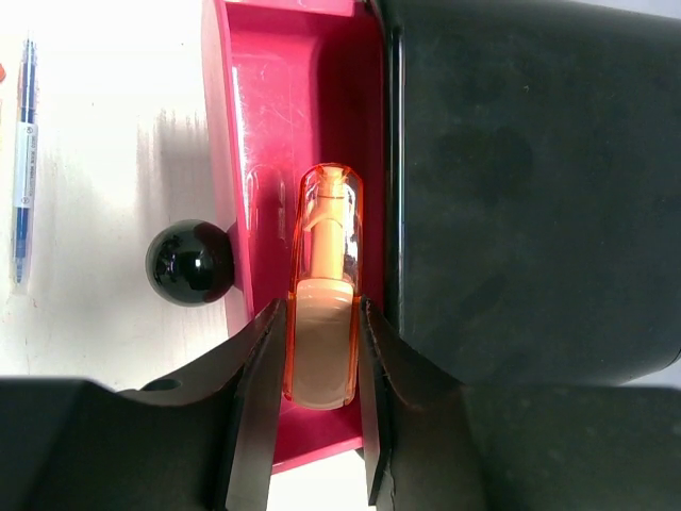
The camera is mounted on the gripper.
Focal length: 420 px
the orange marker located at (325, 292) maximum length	0.081 metres
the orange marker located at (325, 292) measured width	0.023 metres
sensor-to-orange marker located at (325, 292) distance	0.135 metres
